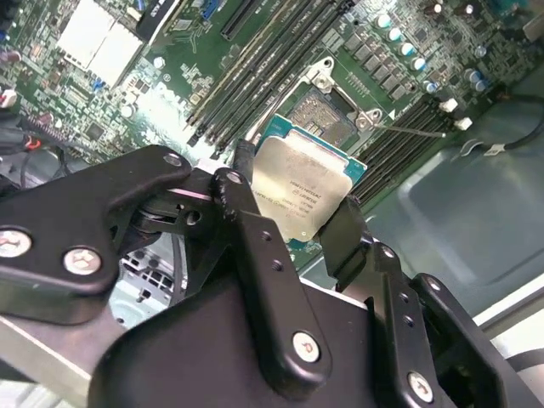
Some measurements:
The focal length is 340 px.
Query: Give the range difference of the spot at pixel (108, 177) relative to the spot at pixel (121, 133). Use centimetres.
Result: About -19 cm
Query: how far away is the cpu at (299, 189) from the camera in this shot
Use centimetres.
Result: About 14 cm
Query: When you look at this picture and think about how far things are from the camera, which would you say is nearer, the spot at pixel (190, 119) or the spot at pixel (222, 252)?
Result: The spot at pixel (222, 252)
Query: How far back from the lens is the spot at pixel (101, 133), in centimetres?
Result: About 27 cm
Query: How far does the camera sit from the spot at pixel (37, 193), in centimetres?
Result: About 7 cm
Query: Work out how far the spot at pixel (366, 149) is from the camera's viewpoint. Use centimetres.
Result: About 28 cm
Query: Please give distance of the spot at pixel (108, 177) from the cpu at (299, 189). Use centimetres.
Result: About 8 cm
